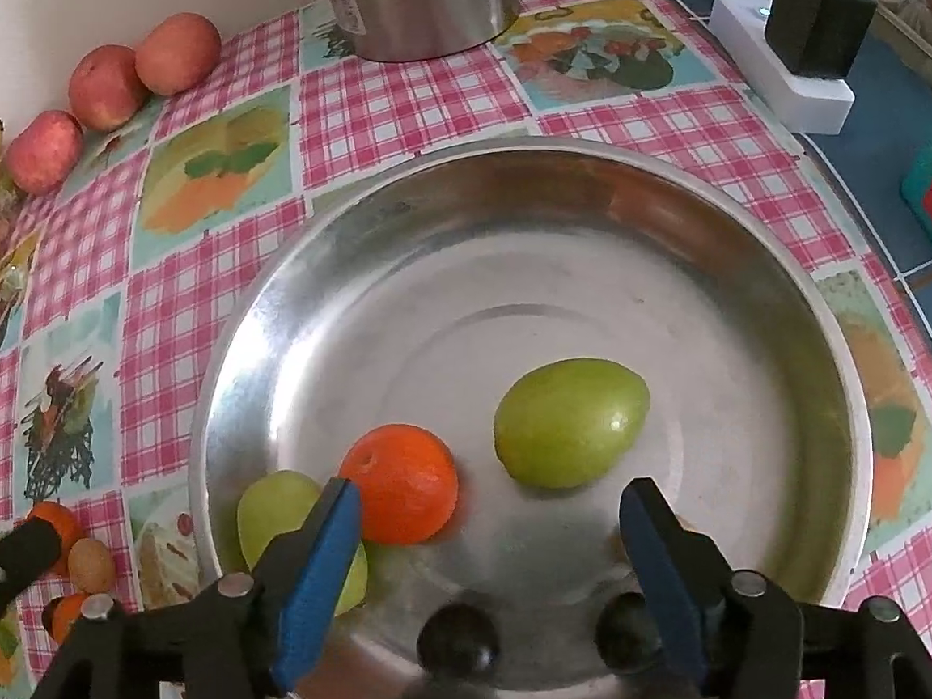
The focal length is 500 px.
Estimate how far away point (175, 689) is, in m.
0.15
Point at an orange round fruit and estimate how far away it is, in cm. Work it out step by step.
Position in the image: (401, 469)
Endpoints: (381, 427), (423, 540)
Size in pixels = √((423 − 381)² + (540 − 427)²) = 121 px
Physical size ≈ 3.8 cm
Distance from the camera = focal length × physical size ÷ size in pixels = 500 × 3.8 ÷ 121 = 15.7 cm
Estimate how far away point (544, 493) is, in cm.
16.9
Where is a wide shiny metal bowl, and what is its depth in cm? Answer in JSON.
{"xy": [473, 265], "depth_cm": 20.2}
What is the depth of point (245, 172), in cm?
24.6
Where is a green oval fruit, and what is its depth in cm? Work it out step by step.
Position in the image: (563, 425)
Endpoints: (494, 430), (645, 417)
Size in pixels = √((645 − 494)² + (430 − 417)²) = 152 px
Physical size ≈ 4.7 cm
Distance from the camera = focal length × physical size ÷ size in pixels = 500 × 4.7 ÷ 152 = 15.5 cm
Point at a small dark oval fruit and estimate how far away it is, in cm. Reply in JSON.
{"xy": [459, 637], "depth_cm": 13.7}
